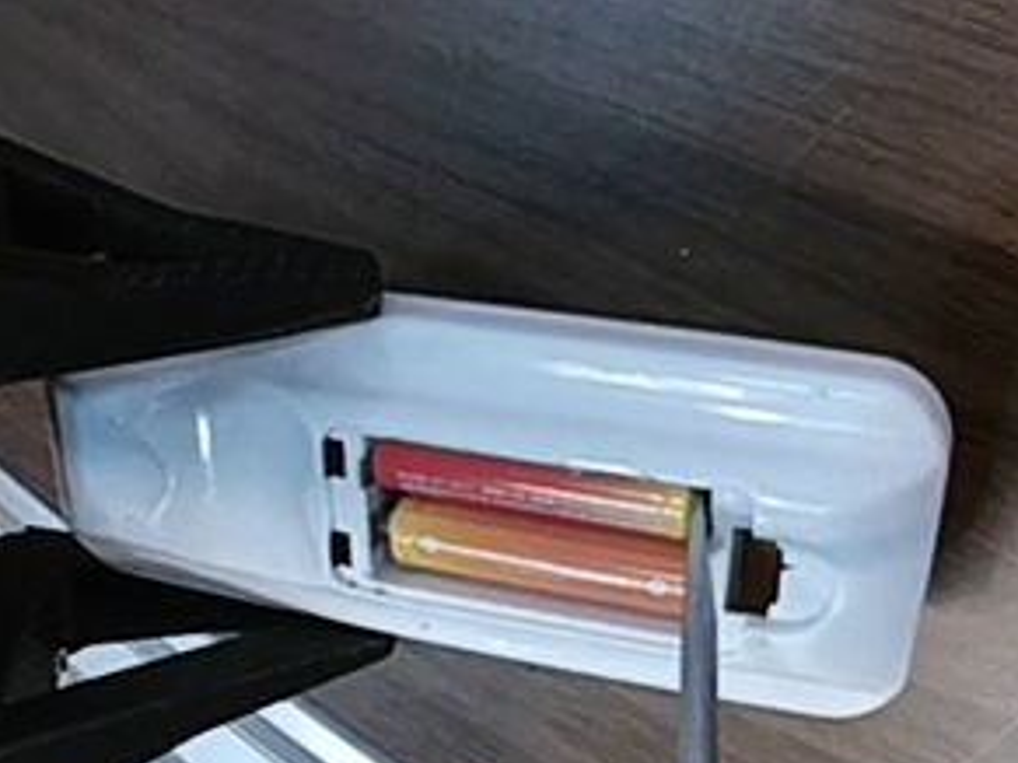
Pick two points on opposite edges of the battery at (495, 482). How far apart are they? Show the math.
True size ≈ 4.2 cm
Endpoints: (371, 462), (692, 515)
Apparent size = √((692 − 371)² + (515 − 462)²) = 325 px
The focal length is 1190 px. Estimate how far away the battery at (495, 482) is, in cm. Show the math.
Distance from the camera = focal length × true size / apparent size = 1190 × 4.2 / 325 = 15.4 cm
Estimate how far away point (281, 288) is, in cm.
14.0
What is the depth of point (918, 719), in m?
0.184
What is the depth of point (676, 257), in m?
0.188
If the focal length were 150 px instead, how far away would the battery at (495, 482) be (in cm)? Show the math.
Distance from the camera = focal length × true size / apparent size = 150 × 4.2 / 325 = 1.9 cm
